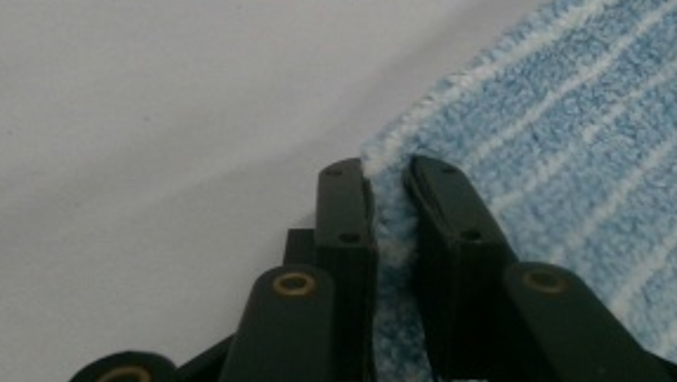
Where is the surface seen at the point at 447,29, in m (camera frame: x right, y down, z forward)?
(0.031, -0.046, 0.145)

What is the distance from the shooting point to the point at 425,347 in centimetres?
8.3

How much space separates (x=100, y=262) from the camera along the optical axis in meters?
0.103

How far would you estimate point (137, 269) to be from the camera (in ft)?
0.342

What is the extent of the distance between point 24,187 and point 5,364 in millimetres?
34

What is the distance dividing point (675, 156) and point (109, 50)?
0.415ft

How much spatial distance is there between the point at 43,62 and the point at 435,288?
100mm

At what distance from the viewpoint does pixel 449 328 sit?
0.074 m

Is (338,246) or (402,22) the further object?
(402,22)

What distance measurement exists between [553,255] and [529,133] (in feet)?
0.080

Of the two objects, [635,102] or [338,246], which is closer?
[338,246]

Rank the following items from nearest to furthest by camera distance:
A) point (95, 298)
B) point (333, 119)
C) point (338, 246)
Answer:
point (338, 246) < point (95, 298) < point (333, 119)

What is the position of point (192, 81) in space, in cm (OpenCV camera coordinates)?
(-3.5, -2.6, 12.1)

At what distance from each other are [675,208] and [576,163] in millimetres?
22

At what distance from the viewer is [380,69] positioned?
0.443ft

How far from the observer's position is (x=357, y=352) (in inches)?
3.04

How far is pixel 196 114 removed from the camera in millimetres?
119

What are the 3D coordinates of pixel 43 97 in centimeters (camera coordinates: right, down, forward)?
(-6.5, -2.1, 11.2)

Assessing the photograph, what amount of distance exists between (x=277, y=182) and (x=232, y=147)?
0.044 feet

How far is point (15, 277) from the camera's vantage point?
9.8 centimetres

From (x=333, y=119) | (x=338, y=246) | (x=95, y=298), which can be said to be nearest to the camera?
(x=338, y=246)

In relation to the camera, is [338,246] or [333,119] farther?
[333,119]

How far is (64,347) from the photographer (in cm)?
9.6
